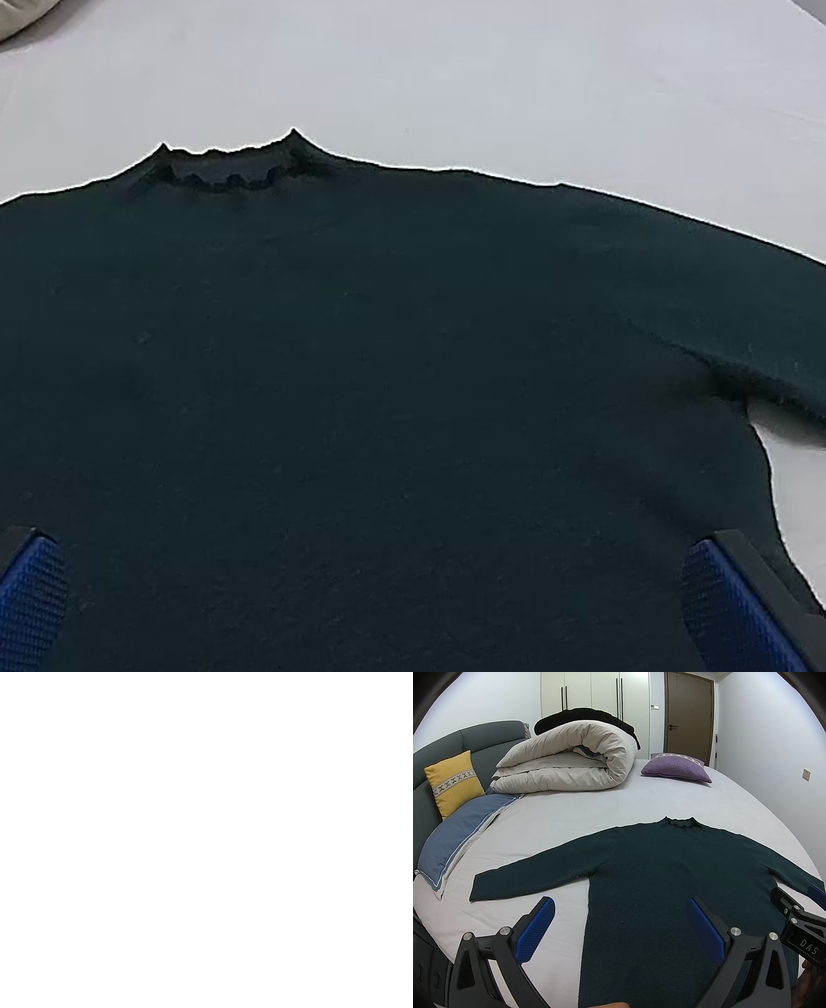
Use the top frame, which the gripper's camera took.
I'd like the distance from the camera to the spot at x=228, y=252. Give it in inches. 15.2 inches.
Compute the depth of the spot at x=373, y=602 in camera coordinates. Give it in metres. 0.244 metres.
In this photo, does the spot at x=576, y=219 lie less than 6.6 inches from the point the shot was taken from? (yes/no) No.
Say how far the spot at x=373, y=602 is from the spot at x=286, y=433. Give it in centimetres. 8.3 centimetres.
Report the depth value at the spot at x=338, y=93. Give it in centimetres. 57.9 centimetres.
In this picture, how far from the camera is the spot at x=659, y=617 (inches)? 9.6 inches.
